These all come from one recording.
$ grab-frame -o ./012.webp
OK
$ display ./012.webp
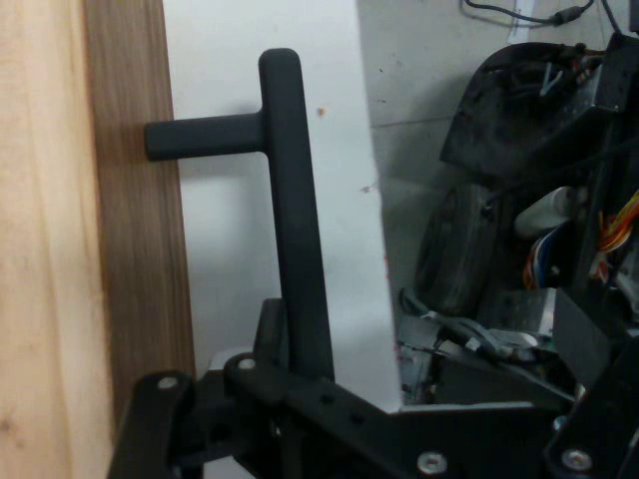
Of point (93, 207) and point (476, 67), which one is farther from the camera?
Point (476, 67)

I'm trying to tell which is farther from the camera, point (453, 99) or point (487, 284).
Point (453, 99)

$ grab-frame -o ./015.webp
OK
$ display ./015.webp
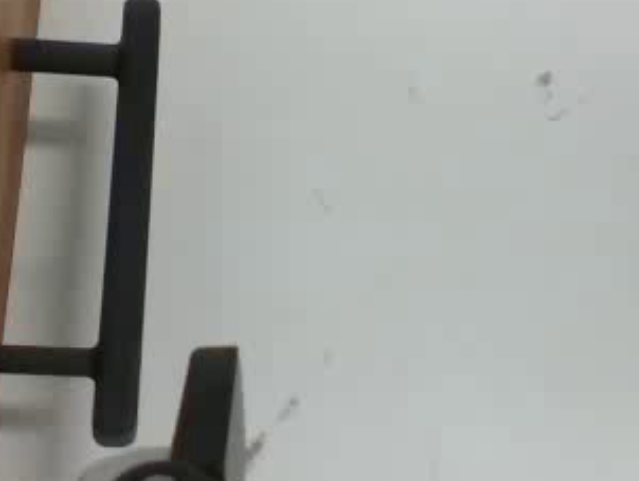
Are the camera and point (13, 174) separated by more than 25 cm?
Yes

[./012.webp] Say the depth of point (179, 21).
Roughly 26.8 cm

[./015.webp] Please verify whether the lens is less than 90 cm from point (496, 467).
Yes

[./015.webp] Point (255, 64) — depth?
Roughly 55.3 cm

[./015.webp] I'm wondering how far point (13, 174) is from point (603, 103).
Roughly 25.3 cm

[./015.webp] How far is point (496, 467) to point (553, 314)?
Roughly 6.9 cm

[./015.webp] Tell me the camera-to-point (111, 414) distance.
Roughly 41.9 cm

